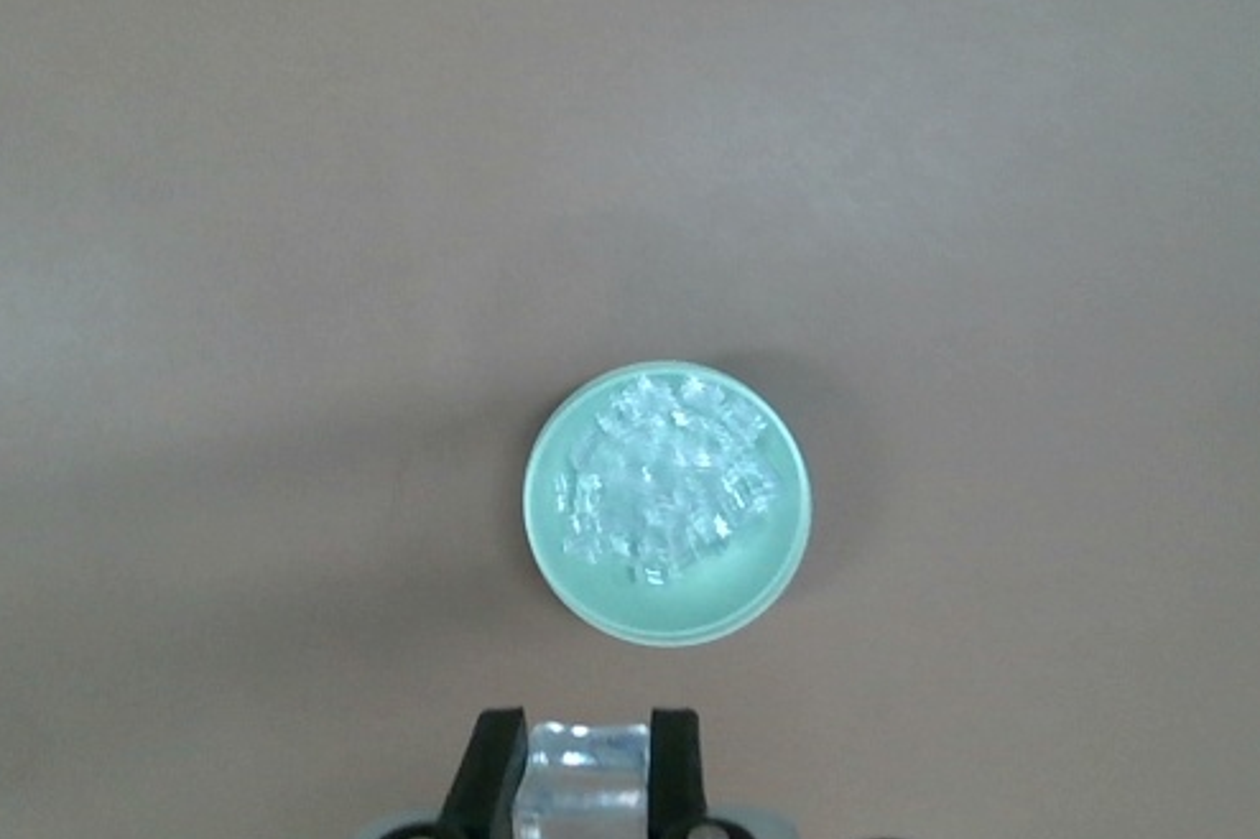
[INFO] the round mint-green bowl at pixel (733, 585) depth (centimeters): 48.1
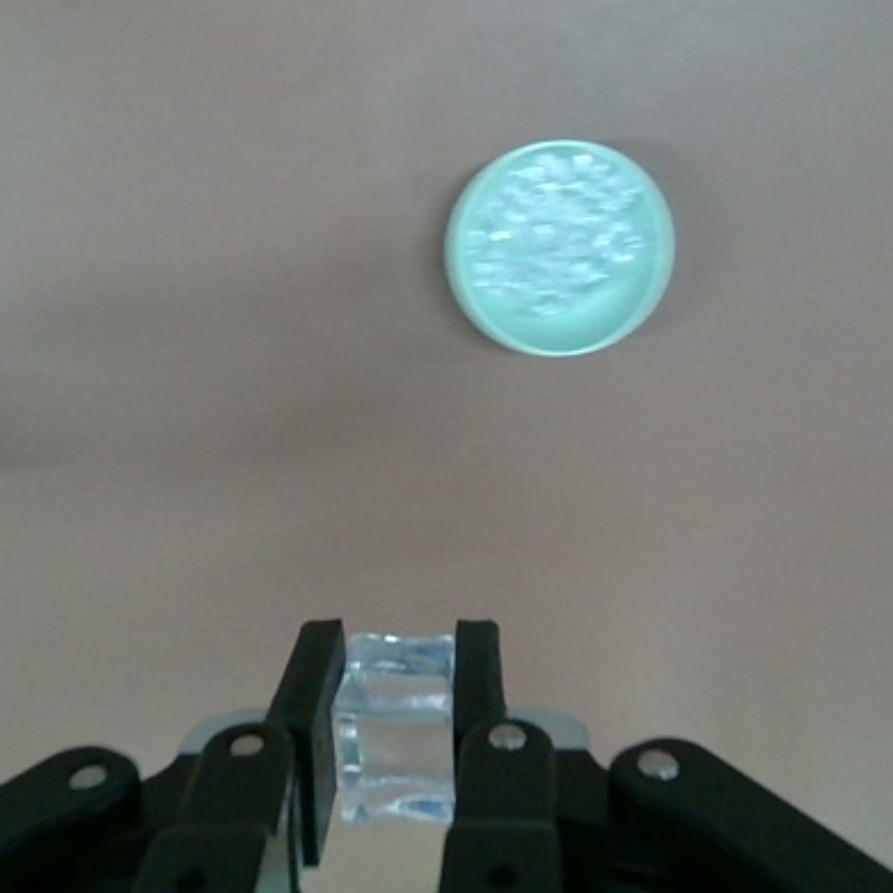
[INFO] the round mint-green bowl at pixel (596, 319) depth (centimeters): 57.2
